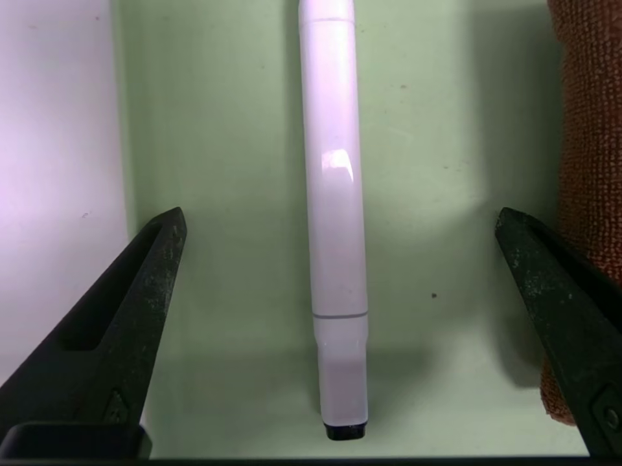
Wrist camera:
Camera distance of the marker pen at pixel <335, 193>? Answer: roughly 11.2 centimeters
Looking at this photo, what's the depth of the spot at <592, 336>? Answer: roughly 7.9 centimeters
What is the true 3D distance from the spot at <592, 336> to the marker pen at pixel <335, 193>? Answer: roughly 6.5 centimeters
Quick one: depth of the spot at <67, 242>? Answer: roughly 13.1 centimeters
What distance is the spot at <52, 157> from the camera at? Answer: roughly 13.0 centimeters
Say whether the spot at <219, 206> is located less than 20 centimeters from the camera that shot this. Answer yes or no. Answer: yes
